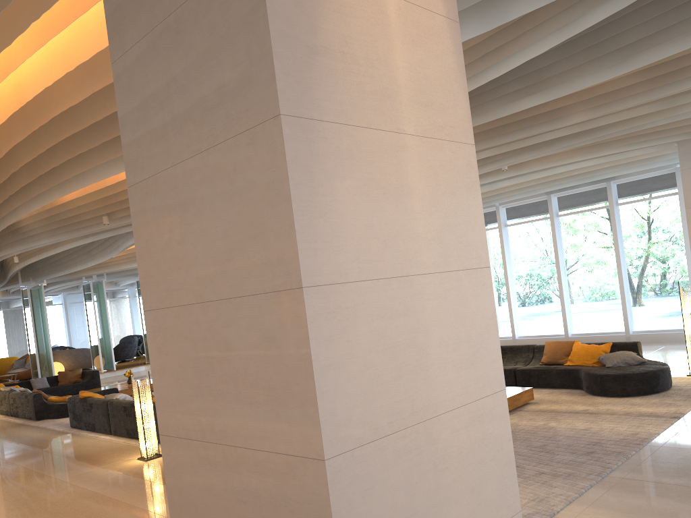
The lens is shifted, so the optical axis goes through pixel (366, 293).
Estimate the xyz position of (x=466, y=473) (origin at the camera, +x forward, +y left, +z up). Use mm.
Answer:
(2738, -459, -825)

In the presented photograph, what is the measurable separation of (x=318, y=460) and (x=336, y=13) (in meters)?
1.74

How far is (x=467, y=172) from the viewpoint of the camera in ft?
9.74

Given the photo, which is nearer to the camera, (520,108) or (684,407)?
(520,108)

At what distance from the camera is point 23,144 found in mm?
6713

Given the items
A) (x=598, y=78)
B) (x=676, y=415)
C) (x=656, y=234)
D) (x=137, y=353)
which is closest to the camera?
(x=598, y=78)

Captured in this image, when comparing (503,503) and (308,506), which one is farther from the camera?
(503,503)

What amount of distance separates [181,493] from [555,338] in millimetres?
12314

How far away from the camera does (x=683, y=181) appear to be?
9.61 metres

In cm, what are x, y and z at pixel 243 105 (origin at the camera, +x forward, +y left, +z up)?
(228, 47, 72)

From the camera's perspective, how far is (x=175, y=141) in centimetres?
265

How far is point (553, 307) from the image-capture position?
1422 cm

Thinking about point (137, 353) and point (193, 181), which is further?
point (137, 353)

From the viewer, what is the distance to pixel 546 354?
31.2ft

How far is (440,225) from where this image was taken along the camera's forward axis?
2.76 m

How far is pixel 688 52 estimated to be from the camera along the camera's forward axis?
5.87 meters

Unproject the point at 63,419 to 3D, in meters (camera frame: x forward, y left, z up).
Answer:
(12.22, 6.17, -2.58)

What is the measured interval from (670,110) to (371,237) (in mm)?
6525

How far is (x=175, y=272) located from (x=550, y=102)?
5.65 m

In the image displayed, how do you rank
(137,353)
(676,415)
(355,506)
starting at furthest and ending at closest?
(137,353), (676,415), (355,506)

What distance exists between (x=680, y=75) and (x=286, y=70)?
5.49 meters

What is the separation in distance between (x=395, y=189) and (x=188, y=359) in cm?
121

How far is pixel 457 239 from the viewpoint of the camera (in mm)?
2855
